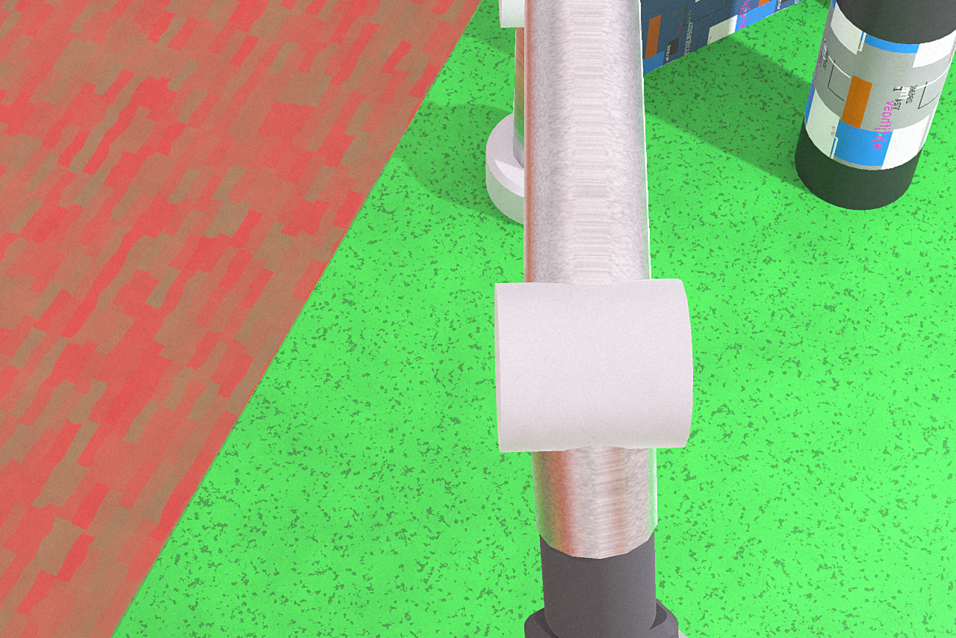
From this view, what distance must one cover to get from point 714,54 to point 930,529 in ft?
1.210

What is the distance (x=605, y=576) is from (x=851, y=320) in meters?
0.450

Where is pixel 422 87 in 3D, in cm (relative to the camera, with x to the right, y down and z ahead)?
(-7.5, -31.1, 231.3)

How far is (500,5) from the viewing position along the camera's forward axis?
3.120 ft

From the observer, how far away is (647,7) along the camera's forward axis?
109.2 cm

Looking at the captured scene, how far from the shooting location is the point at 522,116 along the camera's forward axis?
102.0cm

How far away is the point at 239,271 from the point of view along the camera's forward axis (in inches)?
84.26

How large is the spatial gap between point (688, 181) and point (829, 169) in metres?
0.090

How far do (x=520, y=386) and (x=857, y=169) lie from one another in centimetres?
53.2

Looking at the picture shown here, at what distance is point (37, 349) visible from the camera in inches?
81.68

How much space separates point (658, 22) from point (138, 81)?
1344 millimetres

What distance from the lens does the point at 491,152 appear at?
106.5cm

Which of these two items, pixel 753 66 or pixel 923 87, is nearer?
pixel 923 87

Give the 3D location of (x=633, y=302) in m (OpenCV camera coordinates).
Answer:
(0.053, -0.005, 0.588)

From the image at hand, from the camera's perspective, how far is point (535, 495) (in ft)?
2.076

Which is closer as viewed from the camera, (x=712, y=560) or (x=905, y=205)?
(x=712, y=560)

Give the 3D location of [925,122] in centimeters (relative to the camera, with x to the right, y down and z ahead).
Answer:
(26.8, -11.8, 103.0)

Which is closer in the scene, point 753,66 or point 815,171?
point 815,171

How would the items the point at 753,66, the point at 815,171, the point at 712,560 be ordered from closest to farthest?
the point at 712,560, the point at 815,171, the point at 753,66

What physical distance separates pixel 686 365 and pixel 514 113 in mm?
480

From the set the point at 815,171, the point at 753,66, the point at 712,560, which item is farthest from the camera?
the point at 753,66

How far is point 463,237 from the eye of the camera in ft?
3.513

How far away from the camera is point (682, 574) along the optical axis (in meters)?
0.941
